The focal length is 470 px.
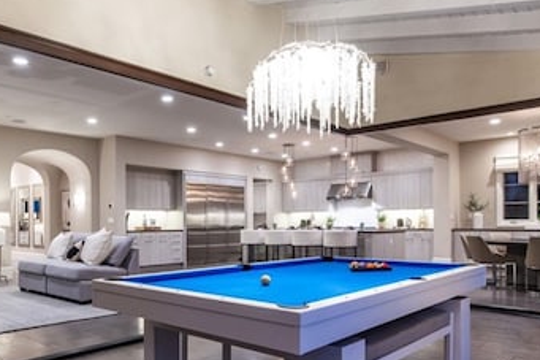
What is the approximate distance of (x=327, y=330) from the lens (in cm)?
187

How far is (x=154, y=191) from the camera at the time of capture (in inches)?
414

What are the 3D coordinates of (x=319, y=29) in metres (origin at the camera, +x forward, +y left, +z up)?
(6.05, -0.54, 1.81)

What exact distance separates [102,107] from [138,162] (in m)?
2.91

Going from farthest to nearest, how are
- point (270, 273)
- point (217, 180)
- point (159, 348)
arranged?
point (217, 180)
point (270, 273)
point (159, 348)

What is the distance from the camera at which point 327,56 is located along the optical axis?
378 centimetres

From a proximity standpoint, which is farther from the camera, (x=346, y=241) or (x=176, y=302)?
(x=346, y=241)

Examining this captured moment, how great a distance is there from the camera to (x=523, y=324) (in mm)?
5504

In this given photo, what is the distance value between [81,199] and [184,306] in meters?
8.36

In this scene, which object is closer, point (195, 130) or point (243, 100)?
point (243, 100)

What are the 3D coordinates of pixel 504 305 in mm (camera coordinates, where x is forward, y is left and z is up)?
(6637, -3096, -1720)

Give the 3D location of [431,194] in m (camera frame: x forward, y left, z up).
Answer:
(10.80, -3.44, -0.37)

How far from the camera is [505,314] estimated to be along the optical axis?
19.8 ft

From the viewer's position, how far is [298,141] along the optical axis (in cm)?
1004

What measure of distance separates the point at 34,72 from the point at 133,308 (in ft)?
12.9

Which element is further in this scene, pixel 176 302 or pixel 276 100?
pixel 276 100

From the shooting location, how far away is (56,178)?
11.6 m

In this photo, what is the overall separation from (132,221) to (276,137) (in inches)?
149

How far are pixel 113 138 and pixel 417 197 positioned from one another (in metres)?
6.81

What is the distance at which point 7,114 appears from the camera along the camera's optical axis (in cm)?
737

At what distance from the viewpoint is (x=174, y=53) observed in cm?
465

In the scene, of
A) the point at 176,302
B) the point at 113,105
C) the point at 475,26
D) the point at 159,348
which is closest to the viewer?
the point at 176,302

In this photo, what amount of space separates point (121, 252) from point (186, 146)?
4585 millimetres
